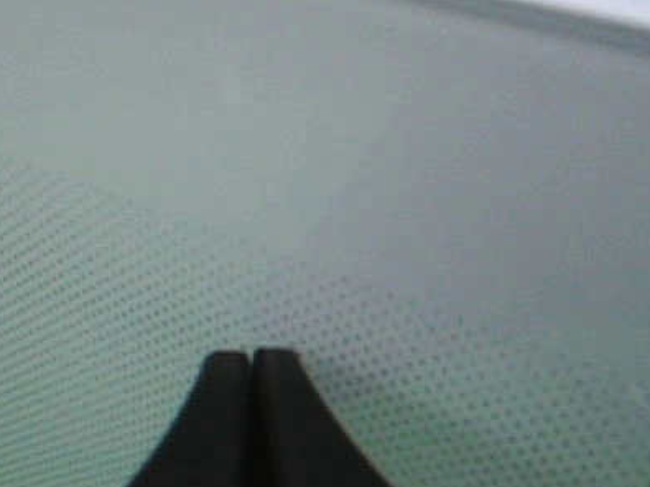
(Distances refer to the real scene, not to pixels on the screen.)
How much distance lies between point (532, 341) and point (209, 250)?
4.6 cm

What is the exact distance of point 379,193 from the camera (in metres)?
0.102

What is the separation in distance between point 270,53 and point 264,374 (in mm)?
42

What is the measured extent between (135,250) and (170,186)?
0.049 ft

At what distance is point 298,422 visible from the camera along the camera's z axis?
9.6cm

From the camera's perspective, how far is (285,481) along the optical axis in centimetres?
8.4

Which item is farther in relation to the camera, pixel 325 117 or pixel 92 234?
pixel 92 234

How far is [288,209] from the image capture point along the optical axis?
10.9cm

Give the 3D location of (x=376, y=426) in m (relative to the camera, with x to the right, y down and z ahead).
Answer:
(0.007, 0.027, 0.123)

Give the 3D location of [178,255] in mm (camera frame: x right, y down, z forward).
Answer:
(-22, 2, 121)

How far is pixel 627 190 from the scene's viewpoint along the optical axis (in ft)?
0.299

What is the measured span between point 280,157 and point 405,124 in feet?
0.058

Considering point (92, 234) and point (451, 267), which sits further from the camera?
point (92, 234)

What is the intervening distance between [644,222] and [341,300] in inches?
1.57

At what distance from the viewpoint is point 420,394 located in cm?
11.6

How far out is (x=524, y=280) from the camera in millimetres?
101

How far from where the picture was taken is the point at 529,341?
0.346 ft

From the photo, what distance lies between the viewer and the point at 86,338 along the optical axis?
0.139 meters

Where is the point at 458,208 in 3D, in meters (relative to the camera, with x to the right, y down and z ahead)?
(0.016, -0.004, 0.099)

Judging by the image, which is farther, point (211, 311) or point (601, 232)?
point (211, 311)
